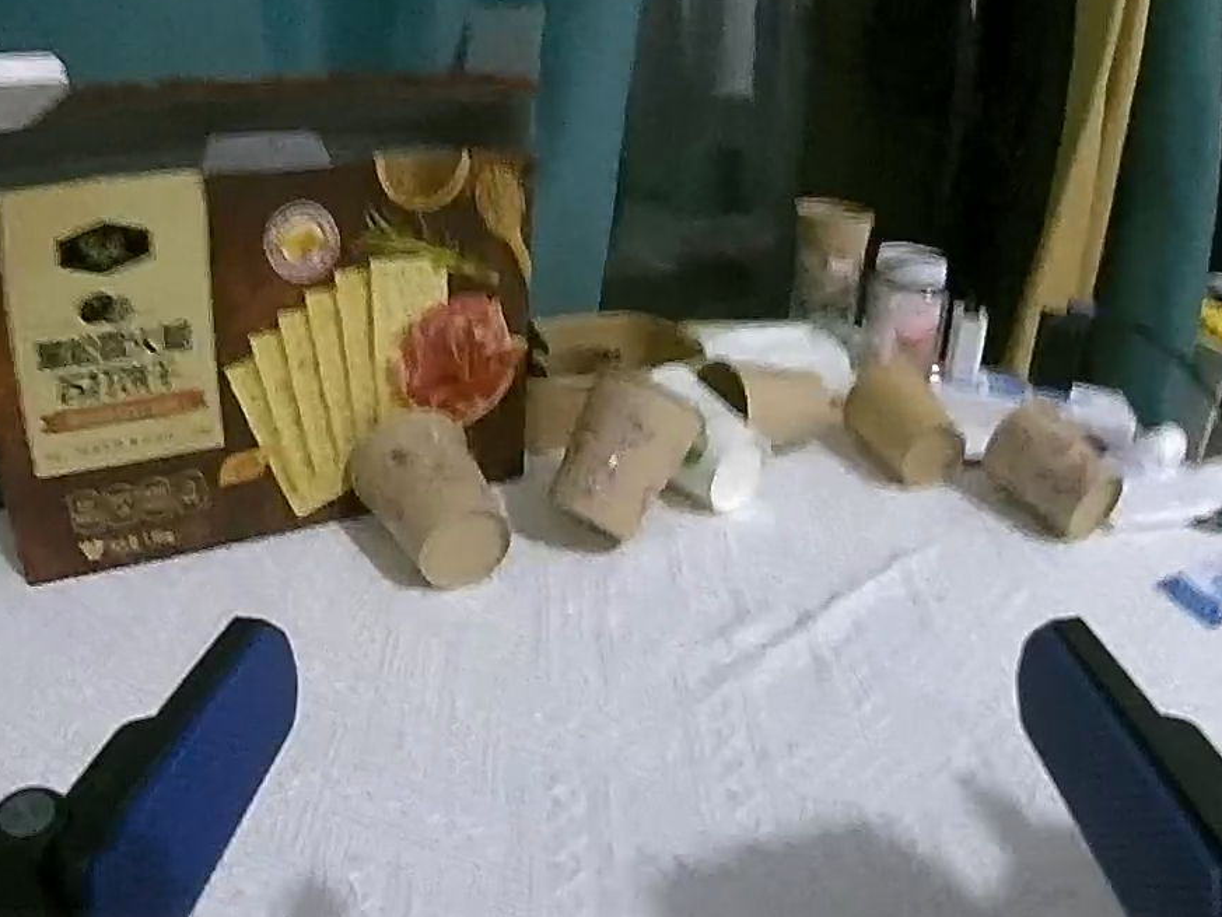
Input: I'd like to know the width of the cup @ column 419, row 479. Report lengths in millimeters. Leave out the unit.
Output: 60
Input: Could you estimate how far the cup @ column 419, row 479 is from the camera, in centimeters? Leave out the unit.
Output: 45.3
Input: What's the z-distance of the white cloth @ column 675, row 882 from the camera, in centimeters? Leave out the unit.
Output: 28.2
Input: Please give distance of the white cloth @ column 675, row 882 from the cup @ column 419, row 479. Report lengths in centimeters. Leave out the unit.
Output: 25.5
